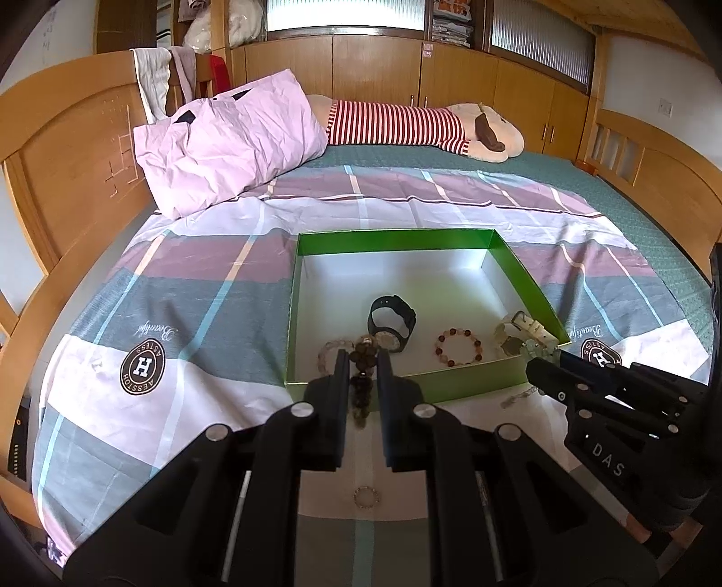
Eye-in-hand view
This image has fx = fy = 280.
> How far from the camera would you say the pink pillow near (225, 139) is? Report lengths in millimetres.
523 mm.
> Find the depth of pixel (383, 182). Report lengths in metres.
0.650 m.
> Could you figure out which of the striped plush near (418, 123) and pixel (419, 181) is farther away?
The striped plush near (418, 123).
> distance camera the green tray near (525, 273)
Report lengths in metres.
0.299 m.
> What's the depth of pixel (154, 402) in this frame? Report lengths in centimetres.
23.2 cm.
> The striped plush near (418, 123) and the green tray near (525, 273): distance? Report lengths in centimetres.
84.3 cm.
